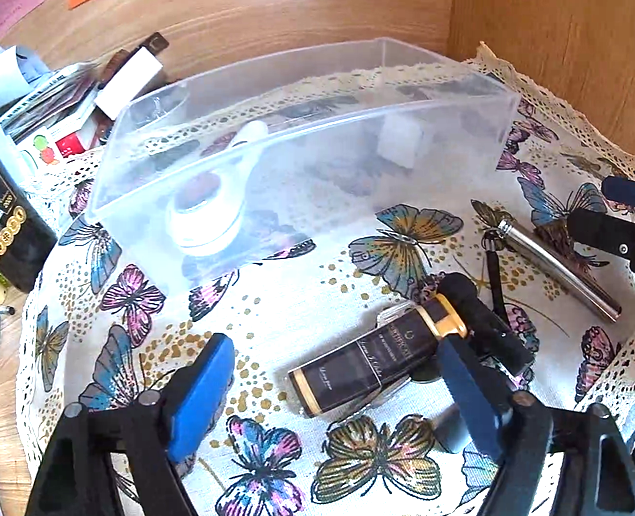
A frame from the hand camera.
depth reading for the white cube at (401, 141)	14 centimeters
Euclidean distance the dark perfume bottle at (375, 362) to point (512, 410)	6 centimeters
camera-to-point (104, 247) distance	18 centimeters
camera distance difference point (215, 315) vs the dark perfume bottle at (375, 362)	3 centimeters
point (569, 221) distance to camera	12 centimeters
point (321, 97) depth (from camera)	29 centimeters
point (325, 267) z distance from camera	16 centimeters
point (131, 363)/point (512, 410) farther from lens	Point (131, 363)
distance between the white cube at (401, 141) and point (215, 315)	13 centimeters
